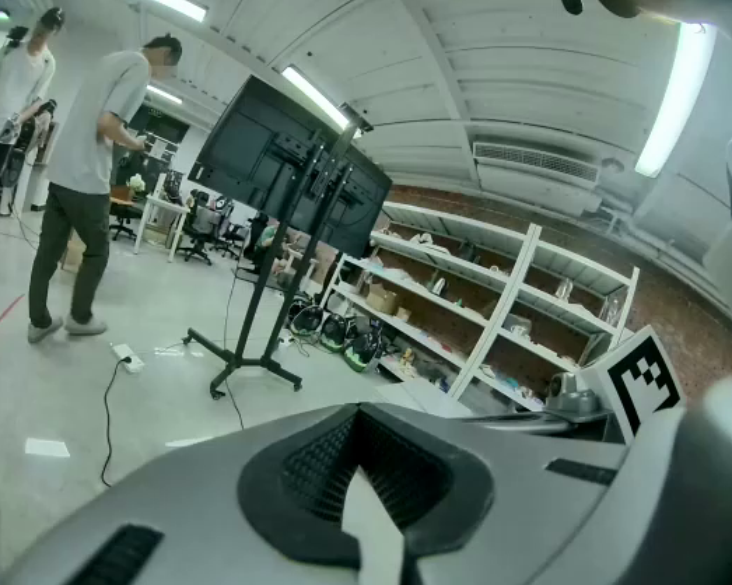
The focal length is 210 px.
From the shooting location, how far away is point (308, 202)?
1215mm

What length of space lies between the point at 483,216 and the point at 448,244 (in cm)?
61.5

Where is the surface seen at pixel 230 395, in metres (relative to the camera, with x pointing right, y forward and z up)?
(-0.776, 1.002, -0.586)

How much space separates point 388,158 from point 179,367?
13.277 ft

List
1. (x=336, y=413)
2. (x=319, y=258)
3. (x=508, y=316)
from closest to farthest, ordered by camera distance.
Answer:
(x=336, y=413), (x=508, y=316), (x=319, y=258)

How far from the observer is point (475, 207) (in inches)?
105.96

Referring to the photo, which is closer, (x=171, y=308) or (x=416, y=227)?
(x=171, y=308)

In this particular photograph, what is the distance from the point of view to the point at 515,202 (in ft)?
7.50

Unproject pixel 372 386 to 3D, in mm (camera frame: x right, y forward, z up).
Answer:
(75, 1968, -929)

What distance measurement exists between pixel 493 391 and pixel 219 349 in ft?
8.63

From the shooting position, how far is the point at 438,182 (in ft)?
9.76

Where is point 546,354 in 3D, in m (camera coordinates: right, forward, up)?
(1.570, 1.492, -0.516)

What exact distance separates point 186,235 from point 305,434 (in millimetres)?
4408

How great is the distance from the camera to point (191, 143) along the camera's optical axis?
11.592 feet

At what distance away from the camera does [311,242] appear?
124.3 centimetres

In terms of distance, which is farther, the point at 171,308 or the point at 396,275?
the point at 396,275

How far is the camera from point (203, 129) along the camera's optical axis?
3.57 m

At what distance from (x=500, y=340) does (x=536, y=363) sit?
19.23 inches

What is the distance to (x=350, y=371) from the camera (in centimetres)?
205.3

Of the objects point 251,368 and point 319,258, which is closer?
point 251,368

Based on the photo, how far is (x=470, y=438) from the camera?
62mm

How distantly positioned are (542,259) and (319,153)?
2.28 m

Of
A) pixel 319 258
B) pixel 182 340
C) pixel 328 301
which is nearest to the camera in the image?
pixel 182 340
